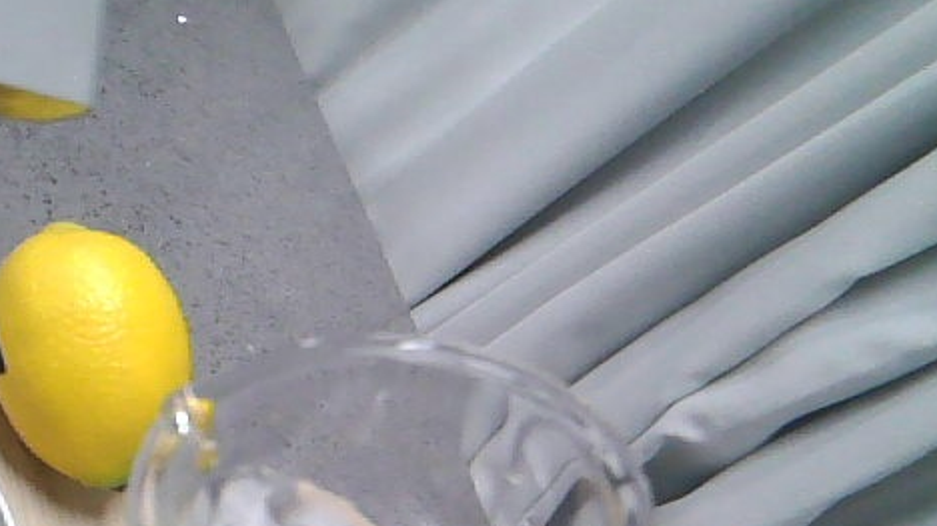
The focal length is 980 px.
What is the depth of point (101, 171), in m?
0.48
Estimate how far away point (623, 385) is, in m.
0.59
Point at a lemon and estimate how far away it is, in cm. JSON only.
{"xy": [87, 313], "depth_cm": 30.4}
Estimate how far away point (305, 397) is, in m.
0.11
